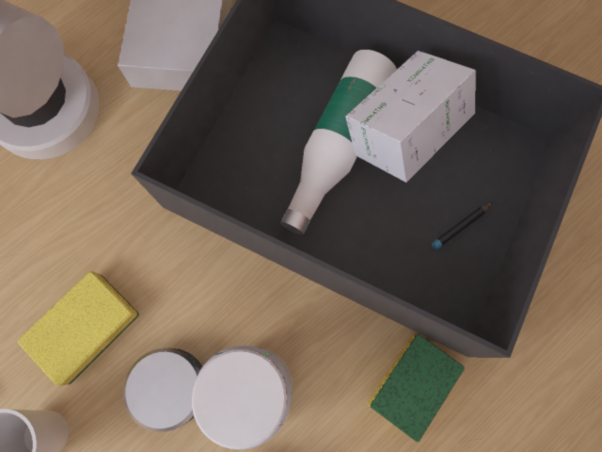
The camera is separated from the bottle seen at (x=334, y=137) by 0.573 m.
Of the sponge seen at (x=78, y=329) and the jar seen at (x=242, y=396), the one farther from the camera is the sponge.
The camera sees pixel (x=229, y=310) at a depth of 0.588 m.
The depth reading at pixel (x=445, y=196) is 0.619 m.
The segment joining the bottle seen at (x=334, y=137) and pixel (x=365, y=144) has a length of 0.039 m.
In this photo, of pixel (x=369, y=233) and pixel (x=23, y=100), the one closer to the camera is pixel (x=23, y=100).
